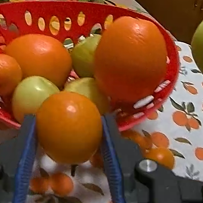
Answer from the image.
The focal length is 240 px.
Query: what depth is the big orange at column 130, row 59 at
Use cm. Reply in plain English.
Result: The estimated depth of the big orange at column 130, row 59 from the camera is 21.1 centimeters.
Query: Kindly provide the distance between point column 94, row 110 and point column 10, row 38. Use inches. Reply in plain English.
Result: The vector from point column 94, row 110 to point column 10, row 38 has a length of 9.3 inches.
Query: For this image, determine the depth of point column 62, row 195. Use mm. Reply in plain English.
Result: Measured from the camera, point column 62, row 195 is 227 millimeters away.
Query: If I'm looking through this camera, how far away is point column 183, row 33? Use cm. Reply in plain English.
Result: The depth of point column 183, row 33 is 156.8 centimeters.
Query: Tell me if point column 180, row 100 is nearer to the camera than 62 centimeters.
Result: yes
